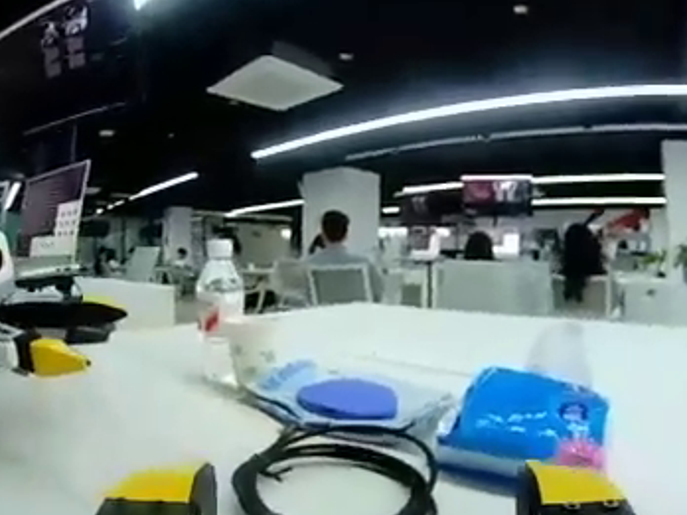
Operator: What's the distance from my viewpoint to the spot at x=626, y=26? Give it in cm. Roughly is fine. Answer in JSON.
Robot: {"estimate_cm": 261}
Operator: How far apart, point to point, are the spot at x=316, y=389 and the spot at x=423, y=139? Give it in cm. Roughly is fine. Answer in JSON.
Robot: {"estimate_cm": 527}
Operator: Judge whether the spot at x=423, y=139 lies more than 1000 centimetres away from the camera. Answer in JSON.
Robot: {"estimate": false}
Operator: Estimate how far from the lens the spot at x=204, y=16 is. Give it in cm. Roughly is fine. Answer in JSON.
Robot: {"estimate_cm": 296}
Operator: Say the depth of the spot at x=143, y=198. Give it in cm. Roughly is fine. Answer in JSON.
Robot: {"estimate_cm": 550}
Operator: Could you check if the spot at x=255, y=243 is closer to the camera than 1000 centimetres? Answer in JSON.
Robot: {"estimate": true}
